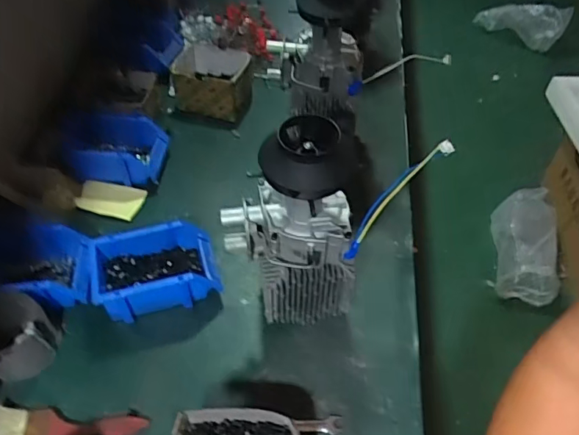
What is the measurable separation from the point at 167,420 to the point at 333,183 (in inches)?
15.77

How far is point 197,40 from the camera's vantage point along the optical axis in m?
1.303

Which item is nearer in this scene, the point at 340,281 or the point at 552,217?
the point at 340,281

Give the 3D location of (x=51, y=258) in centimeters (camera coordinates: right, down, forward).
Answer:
(-39.3, 6.7, 84.8)

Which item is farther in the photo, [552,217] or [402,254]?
[552,217]

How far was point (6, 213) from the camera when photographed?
852 mm

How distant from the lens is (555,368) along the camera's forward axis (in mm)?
390

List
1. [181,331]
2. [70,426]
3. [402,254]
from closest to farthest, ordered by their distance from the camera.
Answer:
[70,426]
[181,331]
[402,254]

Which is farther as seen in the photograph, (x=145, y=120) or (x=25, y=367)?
(x=145, y=120)

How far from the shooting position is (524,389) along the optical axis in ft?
1.332

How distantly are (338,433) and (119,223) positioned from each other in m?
0.524

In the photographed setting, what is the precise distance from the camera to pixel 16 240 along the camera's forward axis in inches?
33.11

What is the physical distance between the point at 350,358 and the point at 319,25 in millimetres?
518

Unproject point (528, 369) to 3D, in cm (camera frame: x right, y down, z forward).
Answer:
(19.0, 12.1, 40.9)

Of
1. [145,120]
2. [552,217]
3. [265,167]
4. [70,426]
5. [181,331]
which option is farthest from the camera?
[552,217]

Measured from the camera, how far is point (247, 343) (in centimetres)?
75.7

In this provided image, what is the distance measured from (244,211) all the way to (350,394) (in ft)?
0.982

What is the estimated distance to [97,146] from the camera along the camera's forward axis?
3.352 ft

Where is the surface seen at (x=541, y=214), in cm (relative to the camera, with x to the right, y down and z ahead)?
(83.5, -1.1, 170.1)

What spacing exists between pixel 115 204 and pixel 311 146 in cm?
51.0

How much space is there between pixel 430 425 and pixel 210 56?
1.089m

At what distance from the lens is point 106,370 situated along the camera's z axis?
742mm

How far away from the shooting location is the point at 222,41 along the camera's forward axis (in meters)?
1.278
